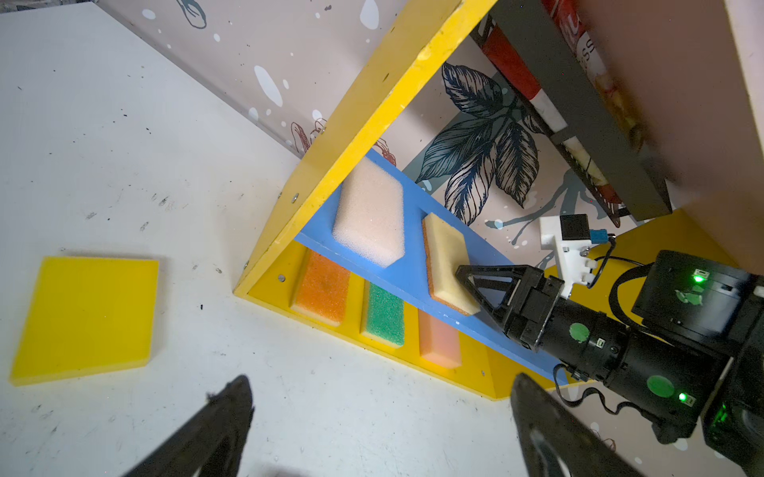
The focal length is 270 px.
If this shot were printed on clear film and looked at from the front, would the orange sponge at (319, 299) appear on the left or right of the yellow square?
(a) right (b) left
=> (a) right
Someone behind the camera has a finger on the green sponge at (383, 326). Should I tell them to slide it right or left to reach the yellow square?
(a) right (b) left
=> (b) left
Compared with the green sponge at (383, 326), does the yellow square need the focus ring turned more toward infinity?
(a) yes (b) no
=> (b) no
When painting this scene from back to front, would the orange sponge at (319, 299) be painted after the yellow square?
(a) yes (b) no
=> (b) no
Were the two exactly the same model, which would appear bigger in this gripper's view, the salmon sponge at (370, 211) or the green sponge at (383, 326)?
(a) the green sponge (b) the salmon sponge
=> (b) the salmon sponge
